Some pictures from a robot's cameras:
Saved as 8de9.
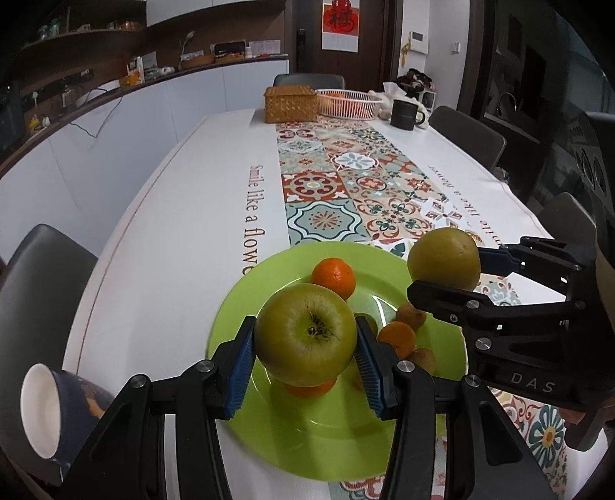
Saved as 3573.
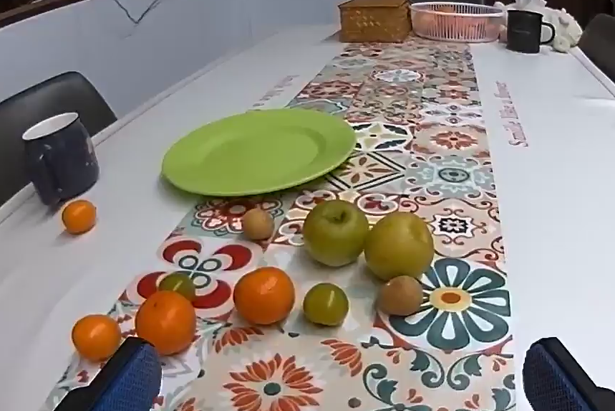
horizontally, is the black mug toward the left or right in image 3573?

left

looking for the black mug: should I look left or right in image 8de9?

right

